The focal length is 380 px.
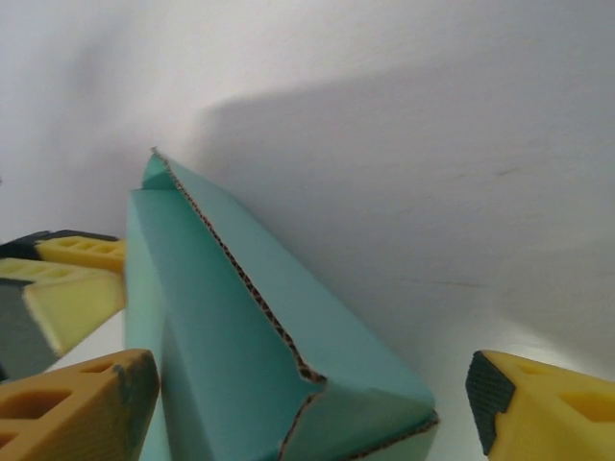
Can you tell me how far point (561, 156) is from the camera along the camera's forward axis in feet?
0.304

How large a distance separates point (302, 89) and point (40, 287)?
13.0cm

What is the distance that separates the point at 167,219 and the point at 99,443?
8.3 centimetres

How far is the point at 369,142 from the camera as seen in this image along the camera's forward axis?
0.422 ft

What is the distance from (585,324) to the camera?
0.094 metres

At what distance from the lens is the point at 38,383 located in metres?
0.073

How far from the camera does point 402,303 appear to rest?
12.9cm

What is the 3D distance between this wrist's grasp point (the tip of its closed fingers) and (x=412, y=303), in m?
0.048

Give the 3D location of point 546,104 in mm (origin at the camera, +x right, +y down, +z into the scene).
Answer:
(60, -32, 93)

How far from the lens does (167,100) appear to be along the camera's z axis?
0.687 ft

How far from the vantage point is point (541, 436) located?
0.065 meters

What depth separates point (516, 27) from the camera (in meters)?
0.095

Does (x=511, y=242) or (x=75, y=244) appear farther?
(x=75, y=244)

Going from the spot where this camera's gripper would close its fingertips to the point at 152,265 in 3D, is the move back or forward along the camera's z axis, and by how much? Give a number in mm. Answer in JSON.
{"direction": "forward", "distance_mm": 19}

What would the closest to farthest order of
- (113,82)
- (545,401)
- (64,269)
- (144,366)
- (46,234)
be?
1. (545,401)
2. (144,366)
3. (64,269)
4. (46,234)
5. (113,82)

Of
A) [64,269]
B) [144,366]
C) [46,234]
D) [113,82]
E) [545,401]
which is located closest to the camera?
[545,401]

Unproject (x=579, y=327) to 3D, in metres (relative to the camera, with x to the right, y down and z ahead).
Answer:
(0.069, 0.025, 0.095)

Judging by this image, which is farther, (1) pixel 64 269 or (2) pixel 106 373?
(1) pixel 64 269

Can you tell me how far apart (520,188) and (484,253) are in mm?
20

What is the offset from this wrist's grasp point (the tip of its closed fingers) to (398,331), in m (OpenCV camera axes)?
(0.030, 0.000, 0.038)

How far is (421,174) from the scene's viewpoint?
4.64 inches

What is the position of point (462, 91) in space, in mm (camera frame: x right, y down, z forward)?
(44, -39, 106)

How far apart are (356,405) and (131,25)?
0.250 metres

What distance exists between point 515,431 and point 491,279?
1.76 inches

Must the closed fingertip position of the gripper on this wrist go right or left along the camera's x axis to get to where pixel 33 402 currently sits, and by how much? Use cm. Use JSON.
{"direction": "left", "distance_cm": 5.5}

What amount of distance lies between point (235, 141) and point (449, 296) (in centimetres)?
11.6
